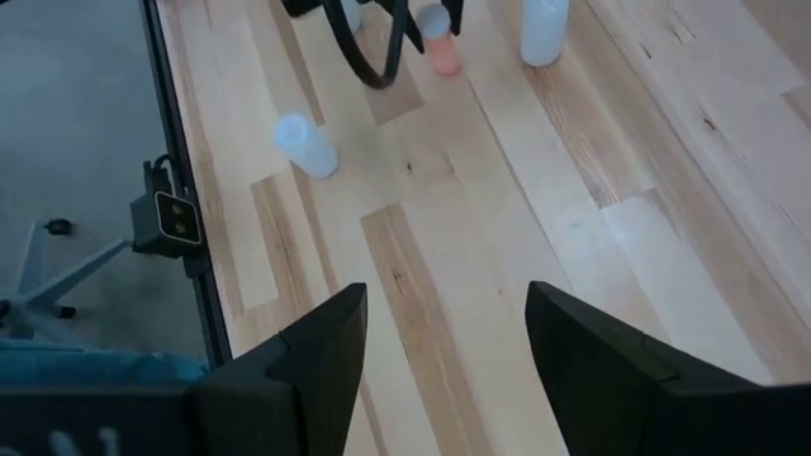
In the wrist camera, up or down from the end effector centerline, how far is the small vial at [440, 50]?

0.077 m up

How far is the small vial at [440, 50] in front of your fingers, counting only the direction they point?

approx. 0.267 m

